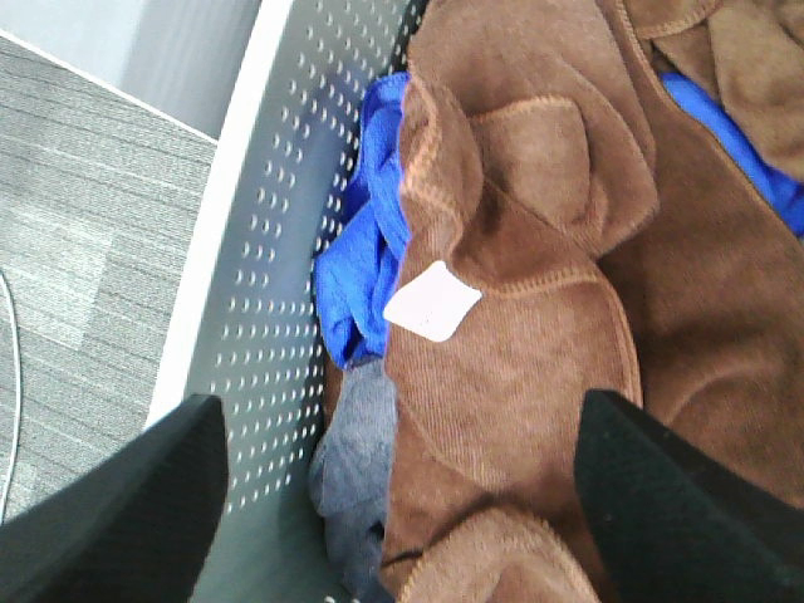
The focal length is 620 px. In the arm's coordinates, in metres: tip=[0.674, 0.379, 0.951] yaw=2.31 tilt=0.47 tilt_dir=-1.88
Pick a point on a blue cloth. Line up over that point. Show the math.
Blue cloth: pixel (358, 269)
Spot straight below the gripper: (469, 370)
Gap right in the picture ≈ -0.053 m
Gap up in the picture ≈ 0.039 m
Picture right, in the arm's axes = (cos(yaw), sin(yaw)) = (cos(2.31), sin(2.31)) = (-0.674, 0.739)
Picture up, in the arm's axes = (-sin(yaw), cos(yaw)) = (-0.739, -0.674)
Move = gap right × picture right + gap up × picture up = -0.053 × (-0.674, 0.739) + 0.039 × (-0.739, -0.674) = (0.007, -0.065) m
Goal = tip + move = (0.674, 0.379) + (0.007, -0.065) = (0.681, 0.314) m
Length of the move = √(0.007² + (-0.065)²) = 0.065 m
Already lined up (within 0.02 m)? 0.065 ≥ 0.02, so no
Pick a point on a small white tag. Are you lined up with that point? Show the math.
Small white tag: pixel (434, 302)
Spot straight below the gripper: (469, 370)
Gap right in the picture ≈ -0.012 m
Gap up in the picture ≈ 0.026 m
Picture right, in the arm's axes = (cos(yaw), sin(yaw)) = (cos(2.31), sin(2.31)) = (-0.674, 0.739)
Picture up, in the arm's axes = (-sin(yaw), cos(yaw)) = (-0.739, -0.674)
Move = gap right × picture right + gap up × picture up = -0.012 × (-0.674, 0.739) + 0.026 × (-0.739, -0.674) = (-0.011, -0.026) m
Goal = tip + move = (0.674, 0.379) + (-0.011, -0.026) = (0.663, 0.353) m
Length of the move = √((-0.011)² + (-0.026)²) = 0.028 m
Lined up (within 0.02 m)? 0.028 ≥ 0.02, so no
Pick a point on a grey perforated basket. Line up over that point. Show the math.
Grey perforated basket: pixel (244, 342)
Spot straight below the gripper: (469, 370)
Gap right in the picture ≈ -0.085 m
Gap up in the picture ≈ 0.009 m
Picture right, in the arm's axes = (cos(yaw), sin(yaw)) = (cos(2.31), sin(2.31)) = (-0.674, 0.739)
Picture up, in the arm's axes = (-sin(yaw), cos(yaw)) = (-0.739, -0.674)
Move = gap right × picture right + gap up × picture up = -0.085 × (-0.674, 0.739) + 0.009 × (-0.739, -0.674) = (0.051, -0.069) m
Goal = tip + move = (0.674, 0.379) + (0.051, -0.069) = (0.725, 0.310) m
Length of the move = √(0.051² + (-0.069)²) = 0.086 m
Already lined up (within 0.02 m)? 0.086 ≥ 0.02, so no
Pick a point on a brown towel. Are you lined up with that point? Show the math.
Brown towel: pixel (741, 47)
Spot straight below the gripper: (469, 370)
Gap right in the picture ≈ 0.106 m
Gap up in the picture ≈ 0.132 m
Picture right, in the arm's axes = (cos(yaw), sin(yaw)) = (cos(2.31), sin(2.31)) = (-0.674, 0.739)
Picture up, in the arm's axes = (-sin(yaw), cos(yaw)) = (-0.739, -0.674)
Move = gap right × picture right + gap up × picture up = 0.106 × (-0.674, 0.739) + 0.132 × (-0.739, -0.674) = (-0.169, -0.011) m
Goal = tip + move = (0.674, 0.379) + (-0.169, -0.011) = (0.505, 0.368) m
Length of the move = √((-0.169)² + (-0.011)²) = 0.169 m
Lined up (within 0.02 m)? 0.169 ≥ 0.02, so no
